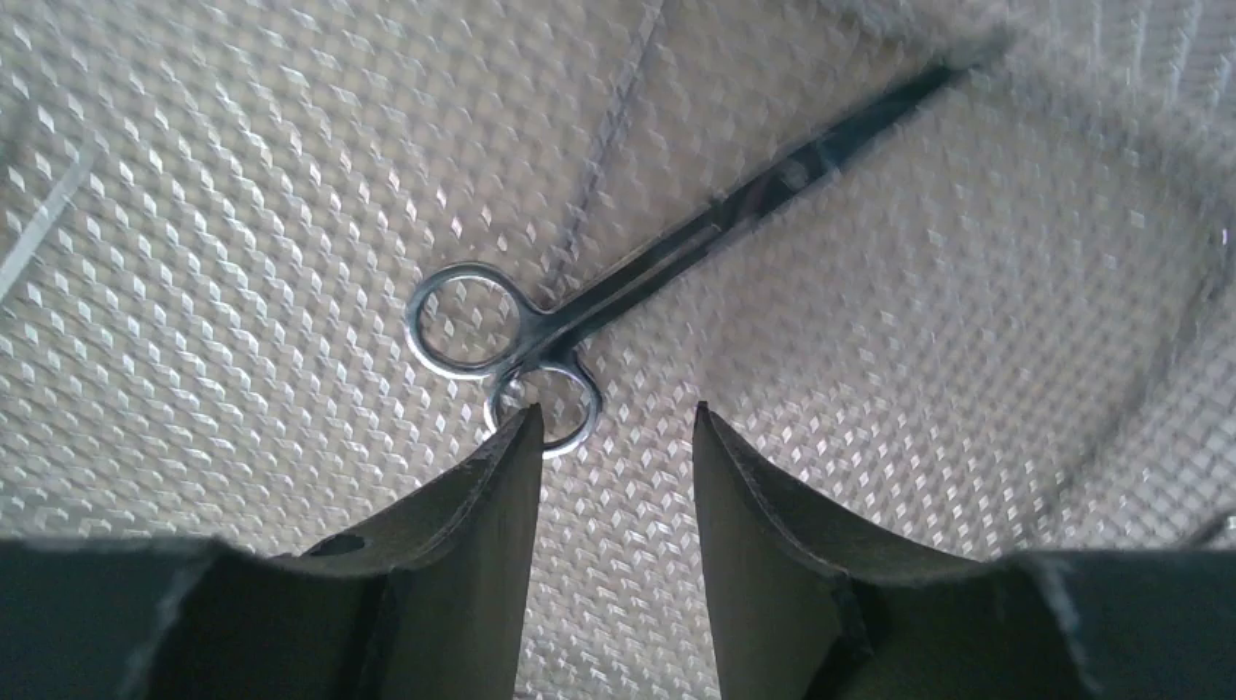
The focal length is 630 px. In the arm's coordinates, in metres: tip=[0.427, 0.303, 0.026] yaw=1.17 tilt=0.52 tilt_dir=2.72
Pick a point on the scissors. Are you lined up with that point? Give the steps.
Scissors: at (551, 331)
Where the gripper would land: (616, 406)
Error right in the image ≈ -0.015 m
Error up in the image ≈ 0.021 m
Image right, in the arm's axes = (cos(yaw), sin(yaw)) = (cos(1.17), sin(1.17)) = (0.390, 0.921)
Image up, in the arm's axes = (-sin(yaw), cos(yaw)) = (-0.921, 0.390)
Move = error right × image right + error up × image up = -0.015 × (0.390, 0.921) + 0.021 × (-0.921, 0.390) = (-0.025, -0.006) m
Goal = tip + move = (0.427, 0.303) + (-0.025, -0.006) = (0.402, 0.297) m
Length of the move = √((-0.025)² + (-0.006)²) = 0.026 m
Lined up (within 0.02 m)? 0.026 ≥ 0.02, so no
